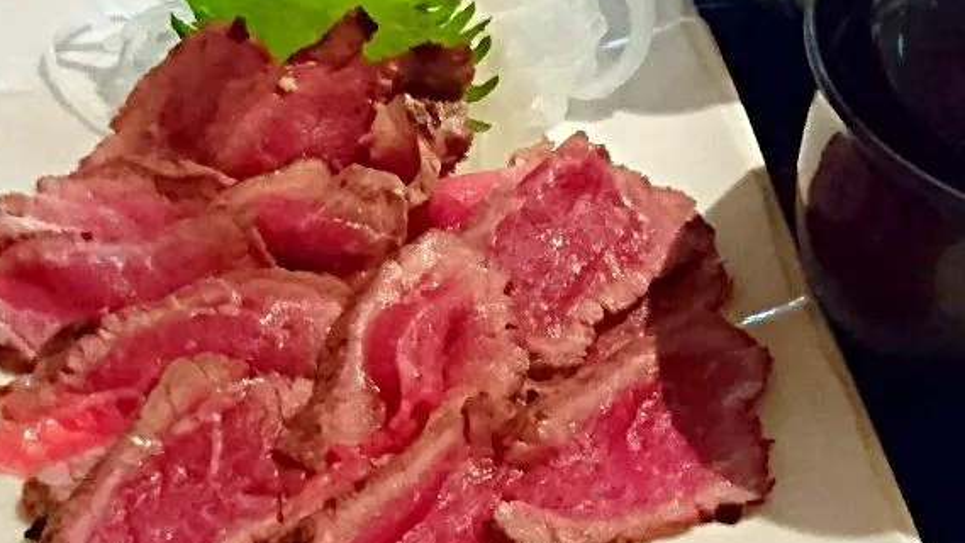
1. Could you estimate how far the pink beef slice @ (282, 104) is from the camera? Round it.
Somewhere near 45 cm.
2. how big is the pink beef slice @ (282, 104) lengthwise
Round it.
7 cm.
